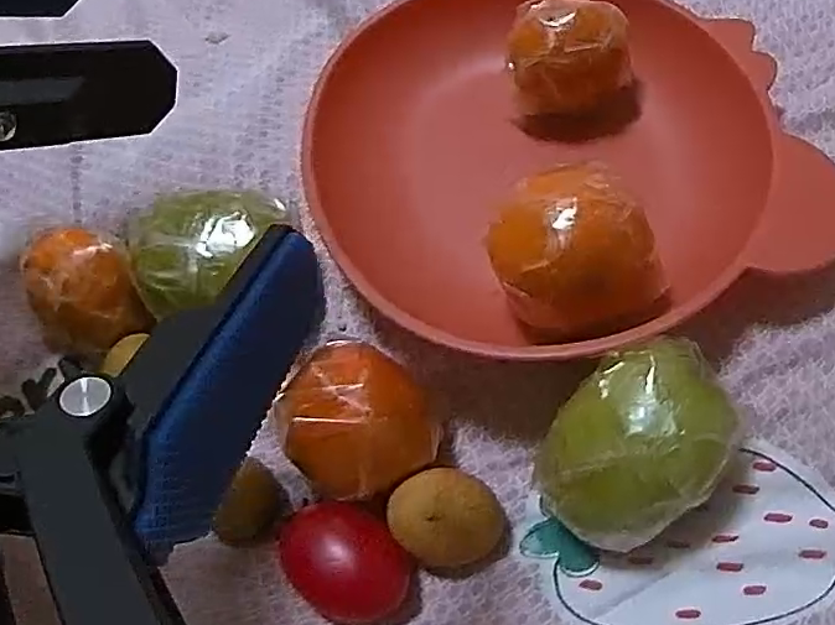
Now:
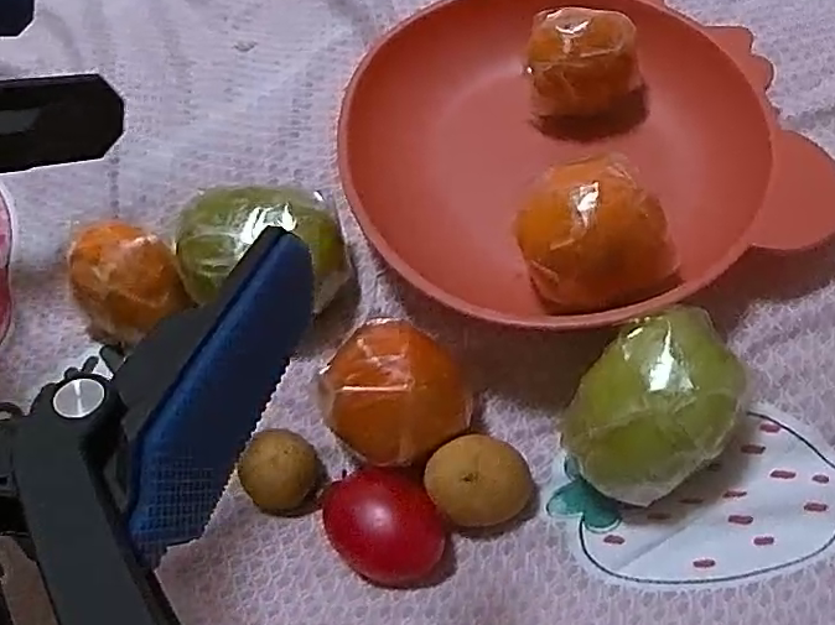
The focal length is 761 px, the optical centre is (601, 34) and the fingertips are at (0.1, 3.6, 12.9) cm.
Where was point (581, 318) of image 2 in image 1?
[555, 349]
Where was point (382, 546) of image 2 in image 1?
[342, 584]
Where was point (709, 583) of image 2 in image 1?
out of view
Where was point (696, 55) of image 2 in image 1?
[693, 49]
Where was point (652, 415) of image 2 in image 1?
[630, 461]
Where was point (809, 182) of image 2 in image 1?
[813, 193]
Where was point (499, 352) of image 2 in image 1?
[469, 378]
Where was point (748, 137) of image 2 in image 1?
[747, 142]
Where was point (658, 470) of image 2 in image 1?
[636, 521]
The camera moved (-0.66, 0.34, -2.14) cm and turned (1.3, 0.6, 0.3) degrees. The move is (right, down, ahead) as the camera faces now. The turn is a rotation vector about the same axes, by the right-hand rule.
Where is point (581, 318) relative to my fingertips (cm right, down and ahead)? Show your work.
Same point in image 1: (555, 349)
Lens distortion: too large to triangulate
Depth: about 17.6 cm
Right of the camera: about -0.5 cm
Down from the camera: about 6.9 cm
From the fingertips = (right, down, depth) - fingertips = (-0.5, 6.9, 17.6) - (0.1, 3.6, 12.9) = (-0.6, 3.3, 4.7) cm
Between the fingers? no
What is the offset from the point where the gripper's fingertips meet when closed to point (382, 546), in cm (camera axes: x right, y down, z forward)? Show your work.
Same point in image 1: (342, 584)
Lens distortion: too large to triangulate
Depth: about 14.7 cm
Right of the camera: about -5.3 cm
Down from the camera: about 12.4 cm
From the fingertips = (right, down, depth) - fingertips = (-5.3, 12.4, 14.7) - (0.1, 3.6, 12.9) = (-5.4, 8.8, 1.8) cm
Between the fingers? no
